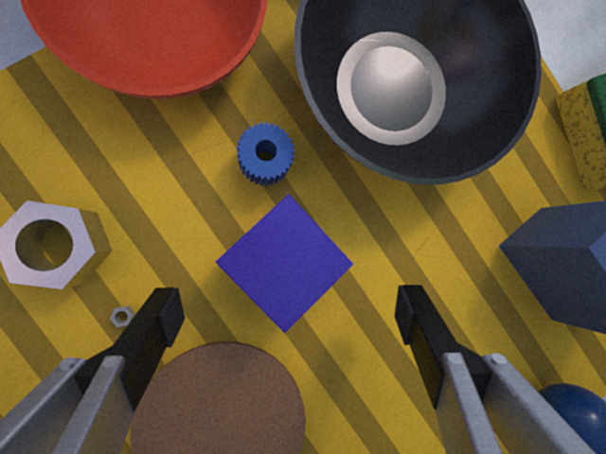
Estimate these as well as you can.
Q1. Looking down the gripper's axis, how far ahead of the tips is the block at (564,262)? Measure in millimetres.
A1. 21 millimetres.

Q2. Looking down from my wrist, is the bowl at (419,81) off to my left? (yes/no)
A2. No.

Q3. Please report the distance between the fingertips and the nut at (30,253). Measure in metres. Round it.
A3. 0.13 metres.

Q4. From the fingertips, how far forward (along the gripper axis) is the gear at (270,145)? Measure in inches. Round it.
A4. 2 inches.

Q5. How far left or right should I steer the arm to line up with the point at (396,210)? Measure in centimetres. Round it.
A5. 6 centimetres to the right.

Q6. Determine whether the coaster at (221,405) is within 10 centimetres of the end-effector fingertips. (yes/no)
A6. Yes.

